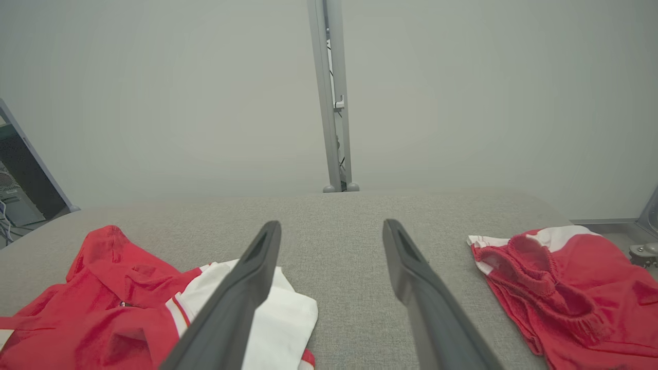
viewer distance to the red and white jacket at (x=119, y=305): 11.6 in
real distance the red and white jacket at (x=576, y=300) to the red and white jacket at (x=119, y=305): 18.7 in
